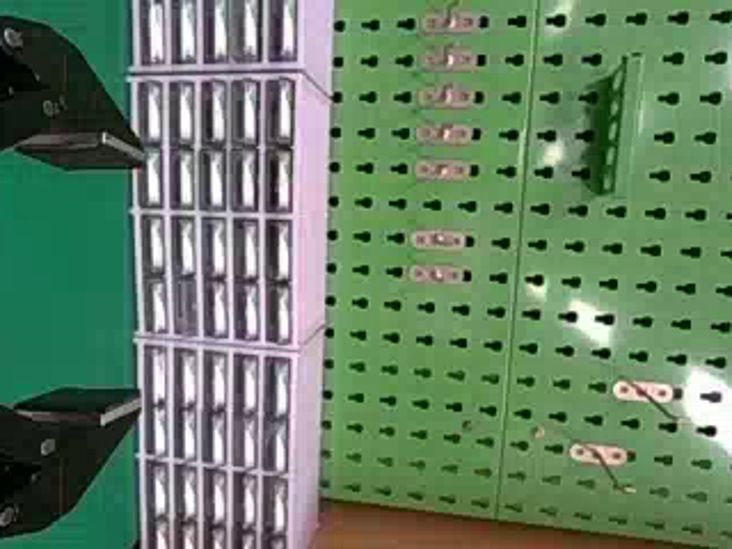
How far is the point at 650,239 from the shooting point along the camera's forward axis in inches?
26.51

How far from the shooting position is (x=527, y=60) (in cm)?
67.1

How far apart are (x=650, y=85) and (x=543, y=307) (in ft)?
1.062

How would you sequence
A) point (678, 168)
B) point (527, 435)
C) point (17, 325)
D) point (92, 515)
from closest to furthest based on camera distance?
1. point (17, 325)
2. point (92, 515)
3. point (678, 168)
4. point (527, 435)

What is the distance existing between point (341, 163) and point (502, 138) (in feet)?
0.748

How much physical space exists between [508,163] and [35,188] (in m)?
0.569

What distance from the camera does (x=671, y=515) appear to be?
2.338ft

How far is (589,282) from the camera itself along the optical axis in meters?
0.693

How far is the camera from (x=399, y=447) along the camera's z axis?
76.5 centimetres

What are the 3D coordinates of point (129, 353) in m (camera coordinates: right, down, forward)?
(-0.309, 0.103, 0.635)

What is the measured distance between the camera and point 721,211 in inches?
25.84

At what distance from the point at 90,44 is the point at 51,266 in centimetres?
24.9

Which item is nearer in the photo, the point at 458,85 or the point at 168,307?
the point at 168,307

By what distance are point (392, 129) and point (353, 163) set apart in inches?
2.90

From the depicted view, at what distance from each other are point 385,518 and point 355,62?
2.321 feet

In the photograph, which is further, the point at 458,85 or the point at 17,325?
the point at 458,85

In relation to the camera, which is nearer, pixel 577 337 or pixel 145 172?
pixel 145 172

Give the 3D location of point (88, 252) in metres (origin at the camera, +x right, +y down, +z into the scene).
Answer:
(-0.315, -0.025, 0.549)

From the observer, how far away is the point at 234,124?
581 mm

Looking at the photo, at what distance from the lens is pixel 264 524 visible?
642mm

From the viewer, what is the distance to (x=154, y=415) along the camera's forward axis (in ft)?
2.124

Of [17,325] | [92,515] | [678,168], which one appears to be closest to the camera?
[17,325]

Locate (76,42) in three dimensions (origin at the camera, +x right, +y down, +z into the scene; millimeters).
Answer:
(-308, -247, 515)
